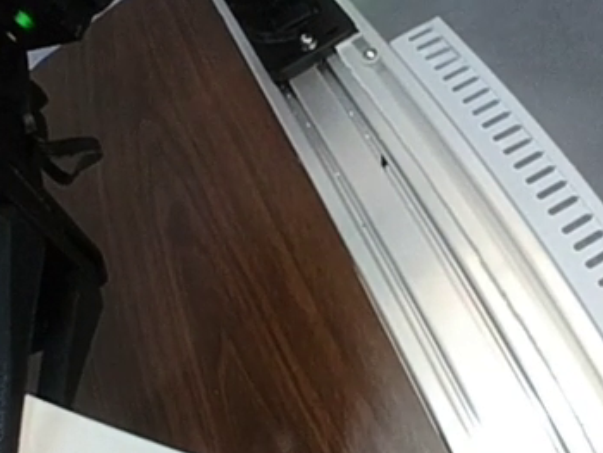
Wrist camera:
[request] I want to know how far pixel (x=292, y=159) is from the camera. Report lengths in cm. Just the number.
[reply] 36.1
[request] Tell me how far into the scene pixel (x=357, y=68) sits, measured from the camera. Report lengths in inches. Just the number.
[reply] 14.7
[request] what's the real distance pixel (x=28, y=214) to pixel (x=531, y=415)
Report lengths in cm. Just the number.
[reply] 22.2
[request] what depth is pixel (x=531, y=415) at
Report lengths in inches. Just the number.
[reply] 9.5
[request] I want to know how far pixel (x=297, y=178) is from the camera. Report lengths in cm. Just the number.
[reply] 35.3
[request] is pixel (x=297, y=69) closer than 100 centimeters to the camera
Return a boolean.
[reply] true
